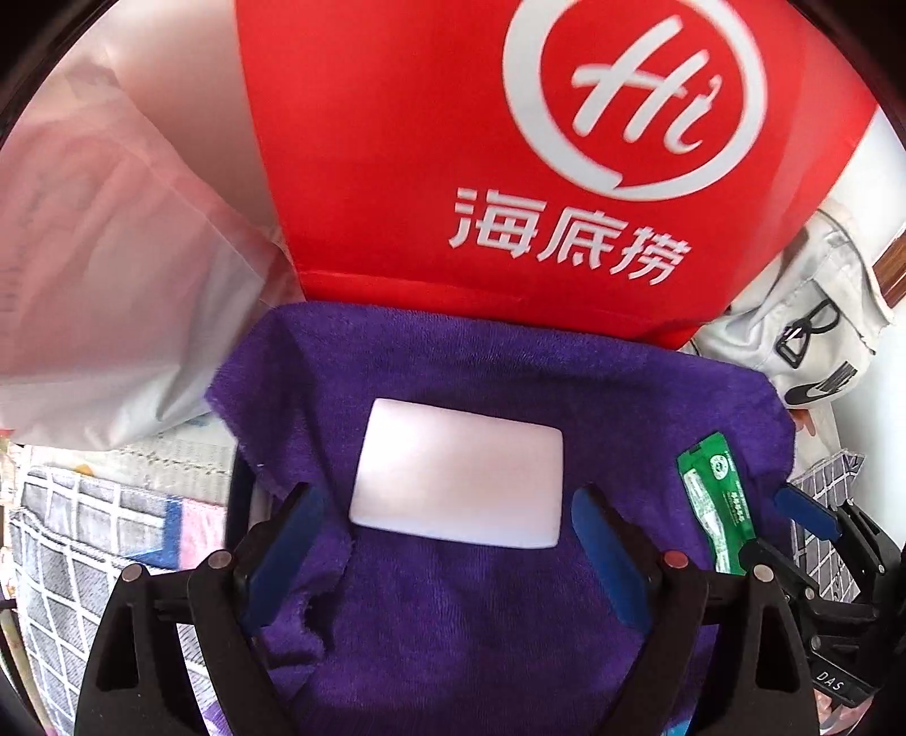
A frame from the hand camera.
[request] Given the purple towel located at (x=432, y=637), is the red paper bag located at (x=605, y=167) left or right of it in the image?
[reply] right
[request] camera fixed. does the white plastic bag located at (x=156, y=330) move left or right to get centred horizontally?
[reply] right
[request] The white block located at (x=439, y=474) stays put; if you carried the white plastic bag located at (x=156, y=330) there, would you move it right or left across the image?
[reply] right
[request] Considering only the image's vertical axis, to reach the white block located at (x=439, y=474), which way does the red paper bag located at (x=605, y=167) need to move?
[reply] down
[request] Does sliding the purple towel located at (x=432, y=637) across to the red paper bag located at (x=605, y=167) bring it closer to the camera or take it farther from the camera?
[reply] closer
[request] Hey, can you tell me if the white block located at (x=439, y=474) is wider than 2 centimeters?
[reply] yes
[request] Up or down: where is the purple towel located at (x=432, y=637) in the image relative to the white plastic bag located at (x=156, y=330)?
[reply] down
